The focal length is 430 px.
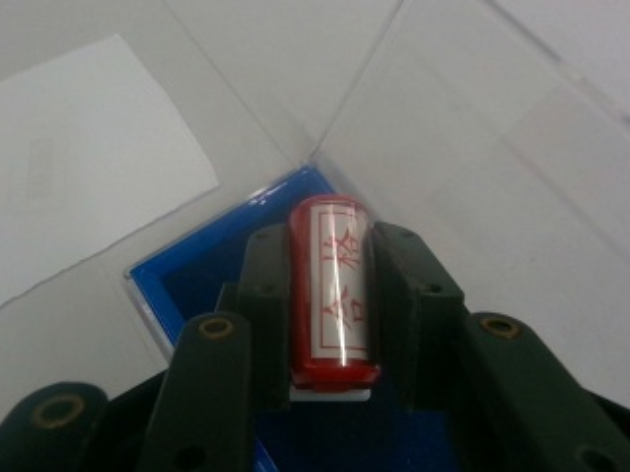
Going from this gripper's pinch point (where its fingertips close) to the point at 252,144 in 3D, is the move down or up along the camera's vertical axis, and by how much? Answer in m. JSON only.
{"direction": "up", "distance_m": 0.048}

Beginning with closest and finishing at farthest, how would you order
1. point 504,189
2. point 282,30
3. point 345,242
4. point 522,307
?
point 345,242
point 522,307
point 504,189
point 282,30

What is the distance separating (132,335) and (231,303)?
0.313 feet

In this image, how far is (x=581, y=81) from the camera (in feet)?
0.755

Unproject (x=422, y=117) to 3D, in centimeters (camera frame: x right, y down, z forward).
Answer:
(5.2, -5.8, 21.1)

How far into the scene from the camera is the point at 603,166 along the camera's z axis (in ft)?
0.688

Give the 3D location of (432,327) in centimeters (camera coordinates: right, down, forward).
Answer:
(2.0, 1.6, 7.5)

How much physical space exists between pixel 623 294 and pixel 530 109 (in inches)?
3.80

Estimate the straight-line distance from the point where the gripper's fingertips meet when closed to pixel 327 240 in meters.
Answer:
0.016

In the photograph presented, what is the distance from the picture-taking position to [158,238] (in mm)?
173

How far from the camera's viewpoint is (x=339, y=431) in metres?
0.139

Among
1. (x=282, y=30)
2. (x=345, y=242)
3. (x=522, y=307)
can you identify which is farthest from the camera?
(x=282, y=30)

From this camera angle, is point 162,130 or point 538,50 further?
point 538,50

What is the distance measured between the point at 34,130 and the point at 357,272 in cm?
17.3

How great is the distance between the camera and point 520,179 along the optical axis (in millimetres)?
202

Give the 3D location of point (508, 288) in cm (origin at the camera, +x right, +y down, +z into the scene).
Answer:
(8.0, 2.2, 18.1)

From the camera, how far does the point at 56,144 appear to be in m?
0.185

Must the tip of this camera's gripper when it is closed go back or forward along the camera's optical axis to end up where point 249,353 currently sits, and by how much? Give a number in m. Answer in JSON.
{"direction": "back", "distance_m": 0.048}

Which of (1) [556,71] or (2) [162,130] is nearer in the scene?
(2) [162,130]

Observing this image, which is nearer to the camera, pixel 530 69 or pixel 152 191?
pixel 152 191

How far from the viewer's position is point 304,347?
8.8 cm

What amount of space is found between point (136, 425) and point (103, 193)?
13.9cm

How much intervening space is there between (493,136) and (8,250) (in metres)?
0.220

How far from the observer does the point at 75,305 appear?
0.524 feet

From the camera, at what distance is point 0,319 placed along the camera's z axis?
0.155m

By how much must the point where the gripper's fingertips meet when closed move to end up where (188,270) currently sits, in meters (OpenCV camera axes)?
(-0.049, 0.006, 0.041)

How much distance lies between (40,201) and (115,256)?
4.2 centimetres
